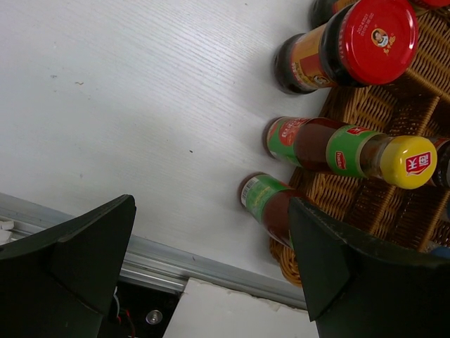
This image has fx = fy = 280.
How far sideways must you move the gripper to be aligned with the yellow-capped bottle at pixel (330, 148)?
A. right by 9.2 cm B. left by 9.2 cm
A
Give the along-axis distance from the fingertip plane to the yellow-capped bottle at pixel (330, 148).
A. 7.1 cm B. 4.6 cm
A
